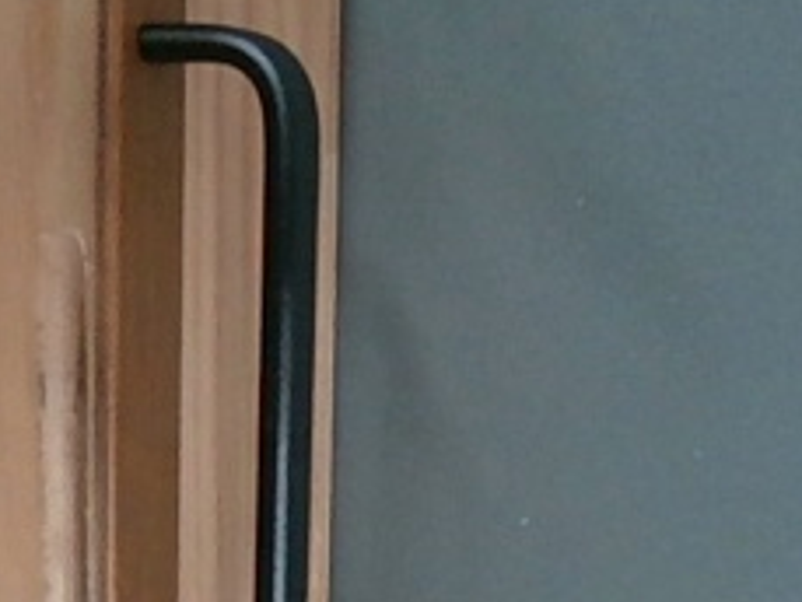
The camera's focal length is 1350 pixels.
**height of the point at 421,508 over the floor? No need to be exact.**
0 centimeters

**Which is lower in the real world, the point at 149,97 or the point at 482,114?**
the point at 482,114

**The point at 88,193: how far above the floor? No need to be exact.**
15 centimeters

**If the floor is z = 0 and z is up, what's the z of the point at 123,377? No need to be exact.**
14 centimeters

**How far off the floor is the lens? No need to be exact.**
36 centimeters

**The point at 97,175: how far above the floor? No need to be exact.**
15 centimeters

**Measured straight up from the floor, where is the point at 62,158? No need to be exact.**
16 centimeters

